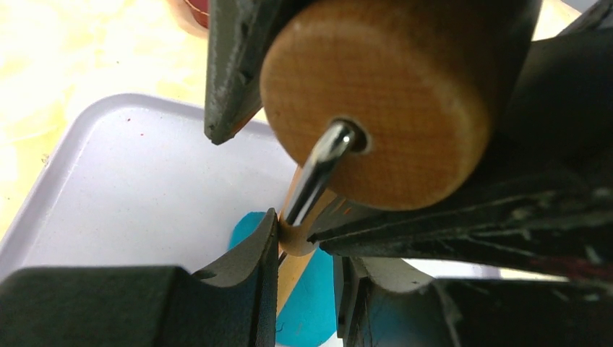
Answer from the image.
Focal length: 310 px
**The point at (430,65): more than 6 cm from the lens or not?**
no

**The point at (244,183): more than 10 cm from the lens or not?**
yes

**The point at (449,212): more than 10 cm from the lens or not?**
no

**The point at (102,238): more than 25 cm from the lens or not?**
no

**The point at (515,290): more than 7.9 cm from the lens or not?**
no

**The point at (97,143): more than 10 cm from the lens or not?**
yes

